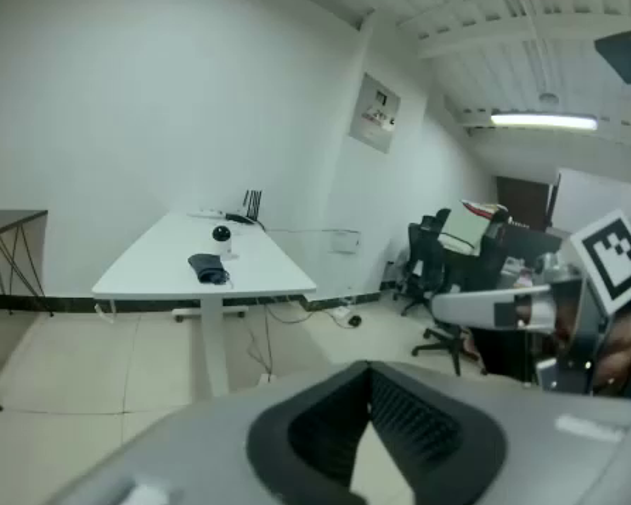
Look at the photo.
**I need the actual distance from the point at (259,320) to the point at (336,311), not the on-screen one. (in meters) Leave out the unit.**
0.72

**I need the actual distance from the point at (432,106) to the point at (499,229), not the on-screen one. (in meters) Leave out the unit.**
2.09

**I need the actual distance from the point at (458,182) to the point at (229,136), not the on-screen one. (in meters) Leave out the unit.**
3.02

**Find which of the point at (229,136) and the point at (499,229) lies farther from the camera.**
point at (229,136)

